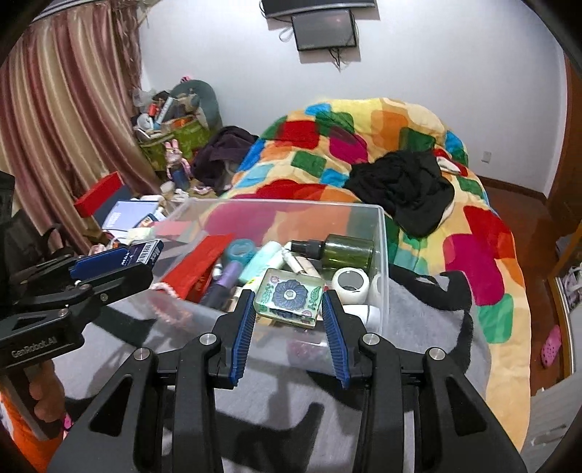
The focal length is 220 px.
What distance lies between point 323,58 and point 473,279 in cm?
155.7

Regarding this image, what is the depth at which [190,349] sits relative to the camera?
69 mm

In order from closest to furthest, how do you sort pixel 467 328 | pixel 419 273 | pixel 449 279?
pixel 467 328
pixel 449 279
pixel 419 273

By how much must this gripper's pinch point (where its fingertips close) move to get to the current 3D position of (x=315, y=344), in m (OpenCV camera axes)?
(0.016, 0.024, -0.008)

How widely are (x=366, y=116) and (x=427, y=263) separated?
0.551m

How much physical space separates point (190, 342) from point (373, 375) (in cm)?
6.6

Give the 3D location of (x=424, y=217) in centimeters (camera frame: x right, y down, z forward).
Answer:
(33.4, -5.8, 46.9)

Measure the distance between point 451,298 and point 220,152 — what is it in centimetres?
94.3

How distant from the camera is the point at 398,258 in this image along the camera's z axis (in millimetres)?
426

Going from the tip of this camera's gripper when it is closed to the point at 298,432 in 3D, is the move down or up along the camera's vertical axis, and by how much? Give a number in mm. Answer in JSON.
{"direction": "down", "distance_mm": 112}

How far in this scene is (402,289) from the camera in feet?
0.679

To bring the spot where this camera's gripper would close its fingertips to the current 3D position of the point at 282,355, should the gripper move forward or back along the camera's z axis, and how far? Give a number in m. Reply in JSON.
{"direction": "forward", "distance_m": 0.023}

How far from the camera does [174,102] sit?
1412mm

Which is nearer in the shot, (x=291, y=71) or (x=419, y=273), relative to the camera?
(x=419, y=273)

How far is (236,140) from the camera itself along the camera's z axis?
0.923 metres

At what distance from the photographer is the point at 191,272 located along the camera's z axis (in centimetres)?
24.7

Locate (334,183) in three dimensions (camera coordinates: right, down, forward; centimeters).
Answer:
(14.2, -16.9, 63.1)

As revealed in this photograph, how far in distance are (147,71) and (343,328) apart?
2.539 m

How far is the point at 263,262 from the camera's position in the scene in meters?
0.264

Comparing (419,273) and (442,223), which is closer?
(419,273)

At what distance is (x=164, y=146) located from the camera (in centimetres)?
148.8

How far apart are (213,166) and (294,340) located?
3.152 feet

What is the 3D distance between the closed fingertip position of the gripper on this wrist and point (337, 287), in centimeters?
9.0

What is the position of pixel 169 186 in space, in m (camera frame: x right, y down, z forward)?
(-0.595, -0.283, 1.013)

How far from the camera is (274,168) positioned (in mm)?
639

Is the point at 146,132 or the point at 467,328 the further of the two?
the point at 146,132

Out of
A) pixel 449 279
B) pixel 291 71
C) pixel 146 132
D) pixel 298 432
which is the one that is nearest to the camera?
pixel 298 432
